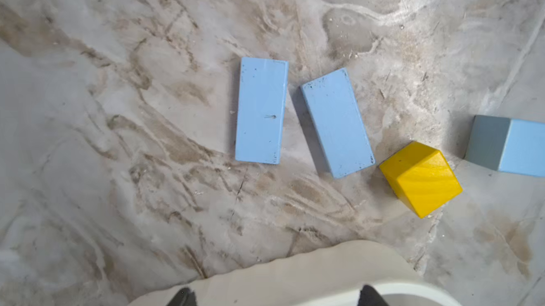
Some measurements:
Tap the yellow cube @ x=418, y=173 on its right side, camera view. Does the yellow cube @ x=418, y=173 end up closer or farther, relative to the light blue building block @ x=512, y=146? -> farther
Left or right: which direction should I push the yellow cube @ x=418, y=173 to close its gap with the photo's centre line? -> left
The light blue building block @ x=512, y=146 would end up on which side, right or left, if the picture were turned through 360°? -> right
